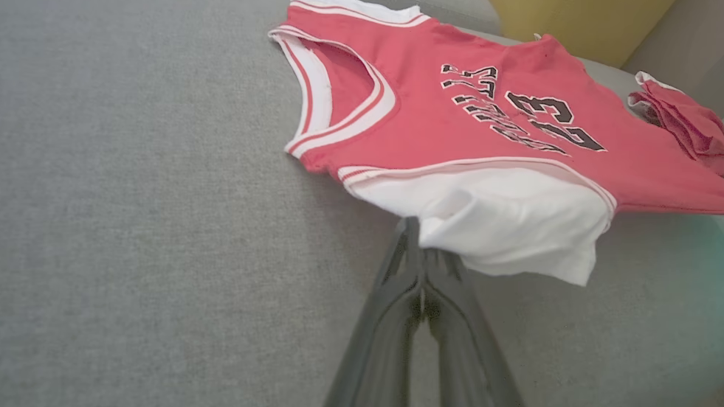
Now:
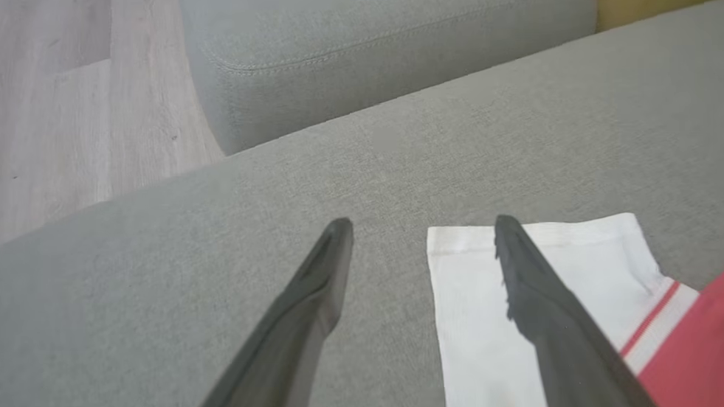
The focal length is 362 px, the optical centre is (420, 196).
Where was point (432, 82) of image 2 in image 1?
hidden
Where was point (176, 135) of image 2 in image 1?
hidden
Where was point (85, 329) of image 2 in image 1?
out of view
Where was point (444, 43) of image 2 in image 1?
hidden
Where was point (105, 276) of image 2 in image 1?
out of view
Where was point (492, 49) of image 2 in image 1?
hidden
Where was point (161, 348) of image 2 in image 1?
out of view
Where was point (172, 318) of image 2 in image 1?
out of view
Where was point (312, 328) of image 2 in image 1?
on the gripper
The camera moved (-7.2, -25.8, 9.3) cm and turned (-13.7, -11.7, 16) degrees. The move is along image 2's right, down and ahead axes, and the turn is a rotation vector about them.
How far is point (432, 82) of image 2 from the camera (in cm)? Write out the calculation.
In image 1: hidden, so can't triangulate
Depth by eye ≈ 45.1 cm
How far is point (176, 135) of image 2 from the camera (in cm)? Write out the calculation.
In image 1: hidden, so can't triangulate
Depth by eye ≈ 74.5 cm
